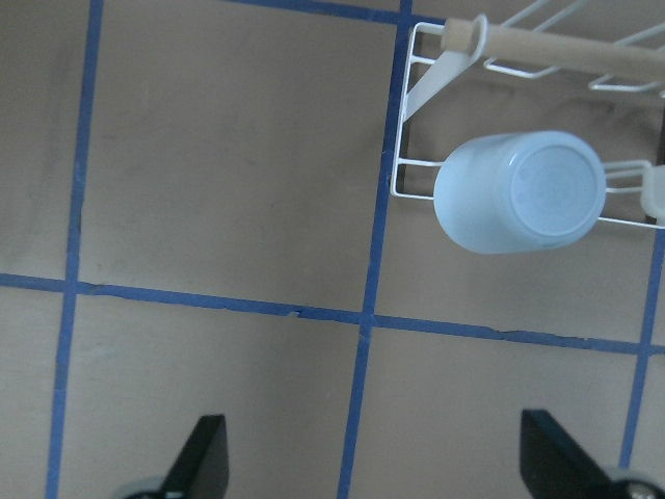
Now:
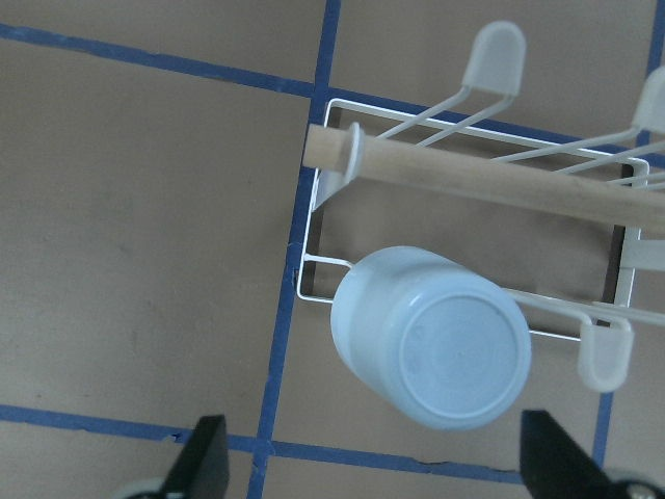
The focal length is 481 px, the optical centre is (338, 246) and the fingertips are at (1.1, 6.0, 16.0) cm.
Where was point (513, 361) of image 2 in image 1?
[593, 192]
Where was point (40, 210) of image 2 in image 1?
[181, 132]
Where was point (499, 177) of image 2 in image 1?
[585, 49]
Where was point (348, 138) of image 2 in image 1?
[478, 24]
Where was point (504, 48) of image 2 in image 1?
out of view
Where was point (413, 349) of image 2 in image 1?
[520, 187]
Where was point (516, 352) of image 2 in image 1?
[596, 186]
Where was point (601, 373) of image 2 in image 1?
[659, 203]
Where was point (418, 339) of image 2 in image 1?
[523, 180]
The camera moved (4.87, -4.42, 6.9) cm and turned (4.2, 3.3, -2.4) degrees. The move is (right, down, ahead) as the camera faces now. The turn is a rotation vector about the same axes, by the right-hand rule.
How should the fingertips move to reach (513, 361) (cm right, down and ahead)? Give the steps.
In image 1: (593, 192)
Lens distortion: small
Corrected for the turn = (593, 192) rotated by (-4.2, -3.3, 2.4) degrees = (559, 238)
Disparity in y = 238 - 361 = -123 px
Pixels from centre = 238 - 246 = -8 px
Depth = (focal length × move down - pixels from centre × move ahead) / disparity = (481 × (-4.42) - (-8) × 6.9) / (-123) = (-2126.02 - (-55.2)) / (-123) = -2070.82 / (-123) = 16.8 cm
Right of the camera = (x - centre x) × depth / focal length = (513 - 338) × 16.8 / 481 = 6.1 cm
Down from the camera = (y - centre y) × depth / focal length = (361 - 246) × 16.8 / 481 = 4.0 cm
From the fingertips = (right, down, depth) - fingertips = (6.1, 4.0, 16.8) - (1.1, 6.0, 16.0) = (5.0, -2.0, 0.8) cm
Between the fingers? no
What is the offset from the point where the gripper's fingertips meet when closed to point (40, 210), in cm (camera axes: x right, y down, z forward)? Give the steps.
In image 1: (181, 132)
Lens distortion: small
Corrected for the turn = (181, 132) rotated by (-4.2, -3.3, 2.4) degrees = (157, 160)
Disparity in x = 157 - 40 = 117 px
Pixels from centre = 157 - 338 = -181 px
Depth = (focal length × move right - pixels from centre × move ahead) / disparity = (481 × 4.87 - (-181) × 6.9) / 117 = (2342.47 - (-1248.9)) / 117 = 3591.37 / 117 = 30.7 cm
Right of the camera = (x - centre x) × depth / focal length = (40 - 338) × 30.7 / 481 = -19.0 cm
Down from the camera = (y - centre y) × depth / focal length = (210 - 246) × 30.7 / 481 = -2.3 cm
From the fingertips = (right, down, depth) - fingertips = (-19.0, -2.3, 30.7) - (1.1, 6.0, 16.0) = (-20.1, -8.3, 14.7) cm
Between the fingers? no
